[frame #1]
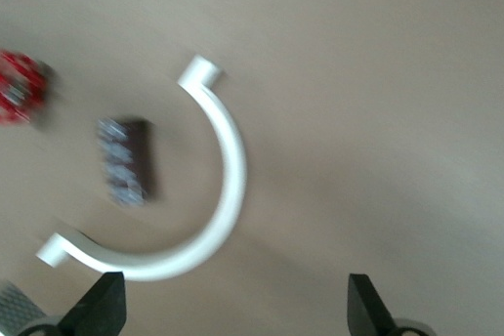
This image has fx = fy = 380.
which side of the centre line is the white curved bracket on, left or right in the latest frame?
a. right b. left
b
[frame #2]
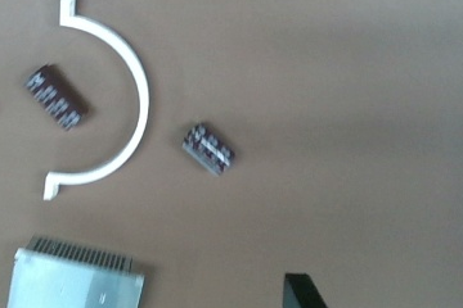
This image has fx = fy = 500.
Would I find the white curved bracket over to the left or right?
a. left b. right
a
